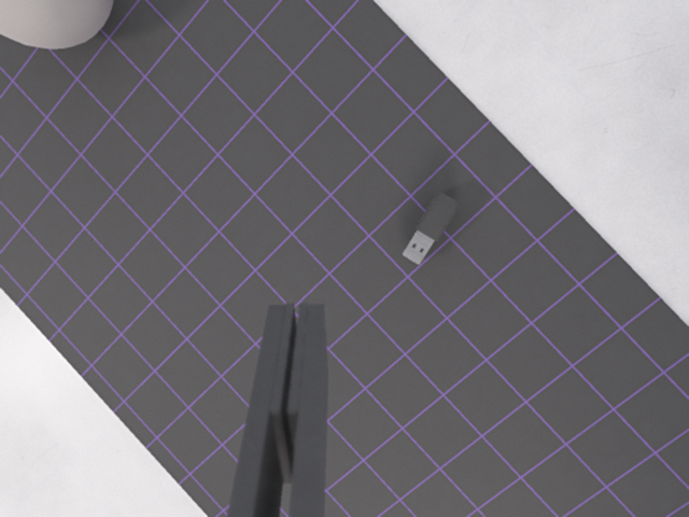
**Question:** The plug @ column 431, row 226 is how far from the camera, in inches? Just the number.
**Answer:** 6.8

**Question:** The spot at column 332, row 253 is how far from the camera, in inches? Just the number.
**Answer:** 7.6

**Question:** The spot at column 674, row 315 is how far from the camera, in inches? Just the number.
**Answer:** 6.8

**Question:** The spot at column 223, row 260 is how far from the camera, in inches? Just the number.
**Answer:** 7.9

**Question:** The spot at column 548, row 87 is how far from the camera, in inches? Just the number.
**Answer:** 6.8

**Question:** The spot at column 188, row 399 is how far from the camera, in inches? Just the number.
**Answer:** 8.4

**Question:** Quick one: depth of the spot at column 621, row 246, in inches? Just the number.
**Answer:** 6.9

**Question:** depth from camera for the spot at column 688, row 294
Answer in inches. Just the number.
**Answer:** 6.8

